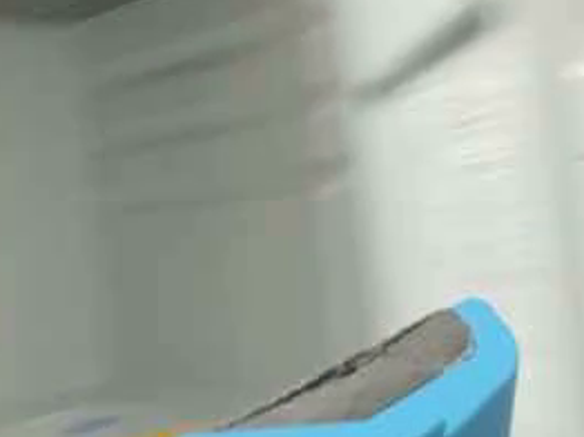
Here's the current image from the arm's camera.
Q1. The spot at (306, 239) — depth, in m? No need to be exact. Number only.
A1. 0.55

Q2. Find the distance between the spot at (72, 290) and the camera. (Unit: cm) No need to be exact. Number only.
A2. 70

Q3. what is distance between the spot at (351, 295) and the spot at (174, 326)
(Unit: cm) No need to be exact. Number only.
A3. 17

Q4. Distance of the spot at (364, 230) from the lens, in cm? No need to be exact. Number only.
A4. 51

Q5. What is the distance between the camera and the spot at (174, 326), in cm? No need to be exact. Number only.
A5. 65

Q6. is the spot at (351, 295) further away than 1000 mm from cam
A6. Nope

